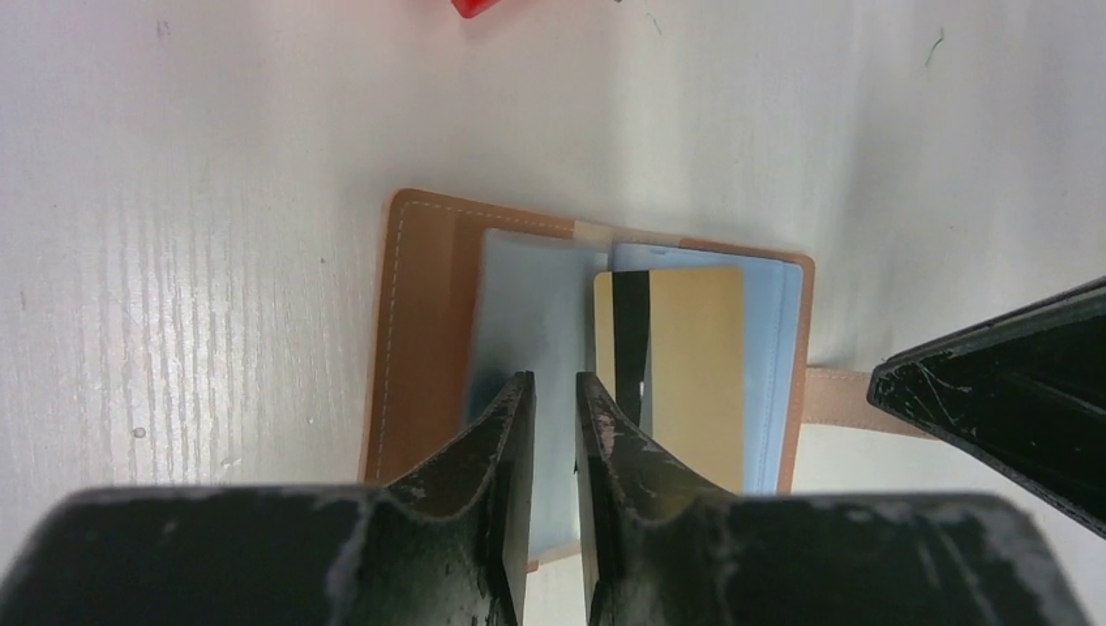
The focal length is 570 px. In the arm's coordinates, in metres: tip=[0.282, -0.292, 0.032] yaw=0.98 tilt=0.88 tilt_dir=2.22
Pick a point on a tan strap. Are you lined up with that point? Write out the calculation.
Tan strap: at (835, 398)
Spot straight below the gripper: (527, 372)
Offset right in the picture ≈ 0.122 m
Offset up in the picture ≈ -0.019 m
Picture right, in the arm's axes = (cos(yaw), sin(yaw)) = (cos(0.98), sin(0.98)) = (0.557, 0.830)
Picture up, in the arm's axes = (-sin(yaw), cos(yaw)) = (-0.830, 0.557)
Move = offset right * picture right + offset up * picture up = 0.122 * (0.557, 0.830) + (-0.019) * (-0.830, 0.557) = (0.084, 0.091) m
New position = tip + move = (0.282, -0.292) + (0.084, 0.091) = (0.366, -0.201) m
Distance to move = sqrt(0.084^2 + 0.091^2) = 0.124 m
Lined up (within 0.02 m)? 0.124 >= 0.02, so no
